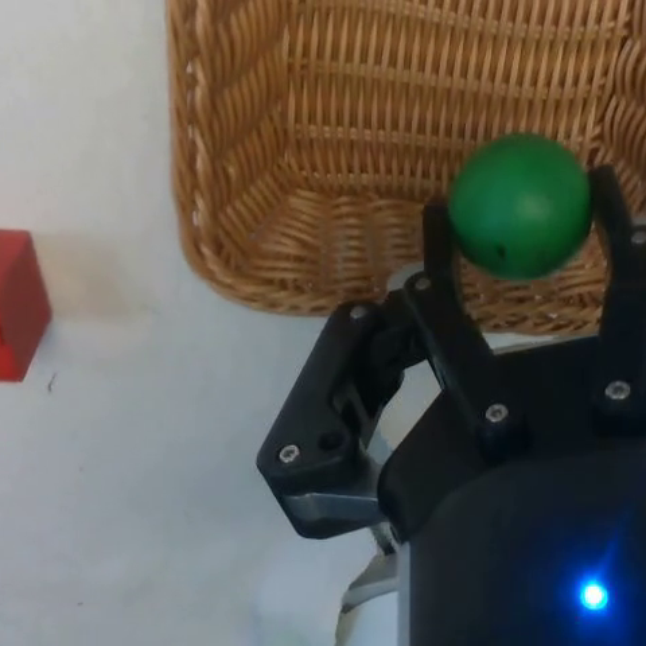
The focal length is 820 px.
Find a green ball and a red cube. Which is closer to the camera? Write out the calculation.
Green ball: at (518, 203), depth ≈ 19.7 cm
Red cube: at (14, 304), depth ≈ 35.8 cm
Depths: 19.7 < 35.8
Closer: green ball
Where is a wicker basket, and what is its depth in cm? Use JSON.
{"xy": [249, 150], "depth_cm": 31.1}
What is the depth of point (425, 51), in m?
0.312
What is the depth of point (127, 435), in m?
0.464
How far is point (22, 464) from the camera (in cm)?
47.7
